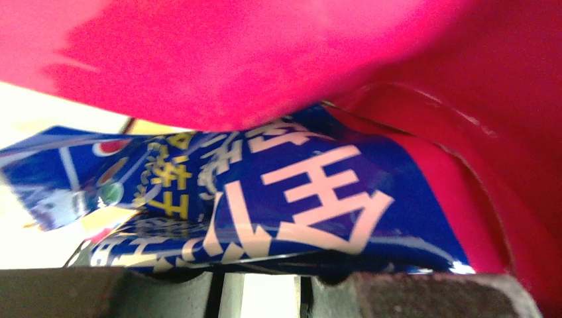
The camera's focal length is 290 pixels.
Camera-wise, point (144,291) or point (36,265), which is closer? point (144,291)
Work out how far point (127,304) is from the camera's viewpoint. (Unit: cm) about 4 cm
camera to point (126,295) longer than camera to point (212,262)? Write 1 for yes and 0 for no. 0
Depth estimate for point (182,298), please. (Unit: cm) about 5 cm
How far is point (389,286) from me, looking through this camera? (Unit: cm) about 3 cm
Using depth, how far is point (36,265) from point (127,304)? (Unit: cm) about 25 cm
